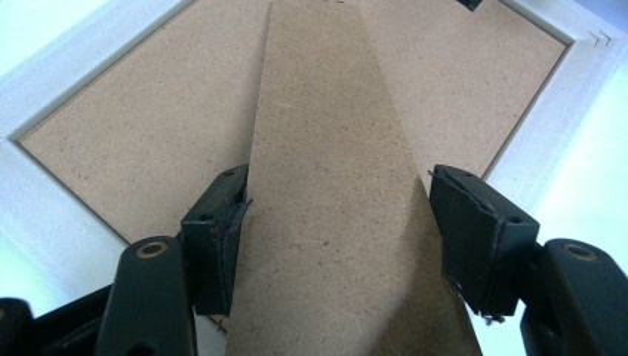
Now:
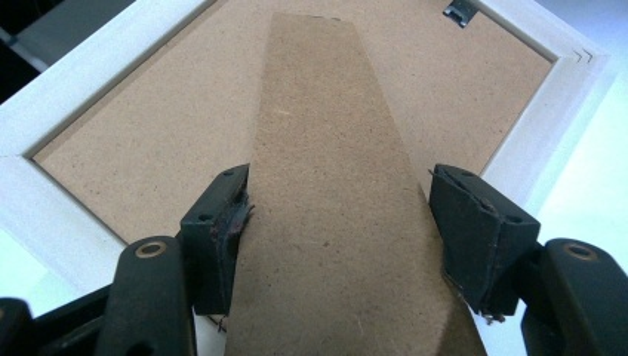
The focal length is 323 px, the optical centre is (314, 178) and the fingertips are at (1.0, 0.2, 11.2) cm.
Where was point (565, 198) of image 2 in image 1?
[571, 191]
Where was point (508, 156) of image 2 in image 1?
[525, 141]
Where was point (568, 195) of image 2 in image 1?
[574, 188]
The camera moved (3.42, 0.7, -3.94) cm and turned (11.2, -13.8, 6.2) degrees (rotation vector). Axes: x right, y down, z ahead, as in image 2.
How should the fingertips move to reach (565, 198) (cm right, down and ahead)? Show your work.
Match in image 1: (571, 191)
Lens distortion: small
Without the rotation = (571, 191) rotated by (-11.2, 13.8, -6.2) degrees = (745, 227)
Disparity in x = 745 − 565 = 180 px
Pixels from centre = 745 − 314 = 431 px
Depth = (focal length × move right − pixels from centre × move ahead) ÷ disparity = (323 × 3.42 − 431 × (-3.94)) ÷ 180 = (1104.66 − (-1698.14)) ÷ 180 = 2802.8 ÷ 180 = 15.6 cm
Right of the camera ≈ 12.3 cm
Down from the camera ≈ 1.0 cm
Offset = (right, down, depth) − fingertips = (12.3, 1.0, 15.6) − (1.0, 0.2, 11.2) = (11.3, 0.8, 4.4) cm
Between the fingers? no
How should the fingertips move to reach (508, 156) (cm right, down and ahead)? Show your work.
Match in image 1: (525, 141)
Lens distortion: small
Without the rotation = (525, 141) rotated by (-11.2, 13.8, -6.2) degrees = (653, 171)
Disparity in x = 653 − 508 = 145 px
Pixels from centre = 653 − 314 = 339 px
Depth = (focal length × move right − pixels from centre × move ahead) ÷ disparity = (323 × 3.42 − 339 × (-3.94)) ÷ 145 = (1104.66 − (-1335.66)) ÷ 145 = 2440.32 ÷ 145 = 16.8 cm
Right of the camera = (x − centre x) × depth ÷ focal length = (508 − 314) × 16.8 ÷ 323 = 10.1 cm
Down from the camera = (y − centre y) × depth ÷ focal length = (156 − 178) × 16.8 ÷ 323 = -1.1 cm
Offset = (right, down, depth) − fingertips = (10.1, -1.1, 16.8) − (1.0, 0.2, 11.2) = (9.1, -1.3, 5.6) cm
Between the fingers? no
